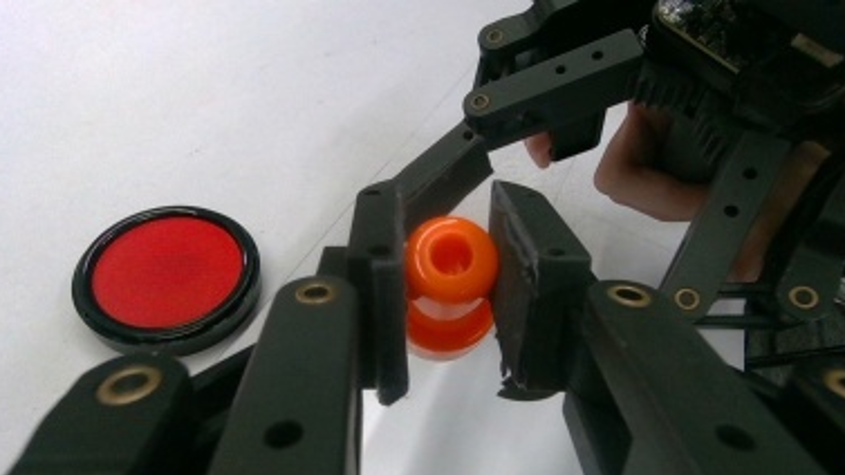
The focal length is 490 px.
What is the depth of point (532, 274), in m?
0.09
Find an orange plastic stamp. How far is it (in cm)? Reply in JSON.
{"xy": [449, 247], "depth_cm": 10.7}
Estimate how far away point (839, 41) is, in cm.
10.8
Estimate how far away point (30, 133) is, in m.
0.24
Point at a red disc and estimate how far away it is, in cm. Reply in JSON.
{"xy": [166, 274], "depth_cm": 19.1}
